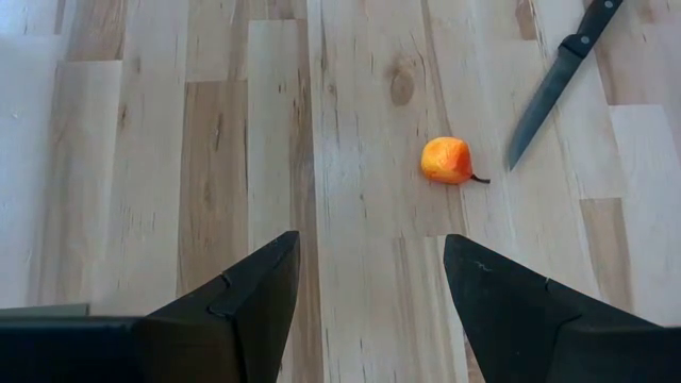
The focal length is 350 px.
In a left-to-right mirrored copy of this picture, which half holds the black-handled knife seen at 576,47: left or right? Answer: left
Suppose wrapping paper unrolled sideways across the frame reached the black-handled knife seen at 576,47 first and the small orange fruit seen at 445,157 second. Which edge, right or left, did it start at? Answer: right
